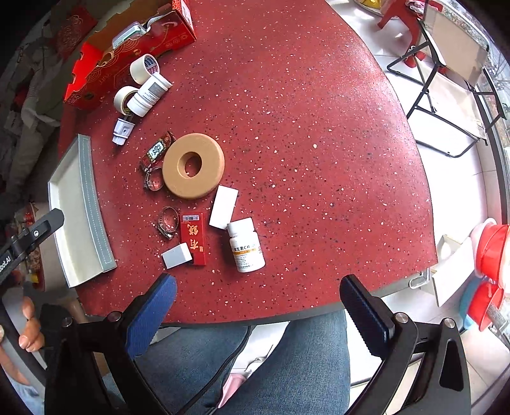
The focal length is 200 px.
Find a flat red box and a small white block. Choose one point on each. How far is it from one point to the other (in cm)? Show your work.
Flat red box: at (193, 239), depth ~ 24.2 cm
Small white block: at (177, 255), depth ~ 23.8 cm
Gap in the image plane ~ 3.0 cm
Depth gap = 24.2 - 23.8 = 0.4 cm
Total distance = sqrt(gap in the image plane**2 + depth gap**2) = sqrt(3.0**2 + 0.4**2) = 3.0 cm
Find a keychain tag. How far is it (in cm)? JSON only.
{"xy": [156, 151], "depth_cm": 24.3}
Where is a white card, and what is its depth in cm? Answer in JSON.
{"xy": [222, 207], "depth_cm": 23.4}
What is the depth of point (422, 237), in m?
0.198
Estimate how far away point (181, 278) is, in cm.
26.2
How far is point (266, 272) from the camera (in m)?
0.240
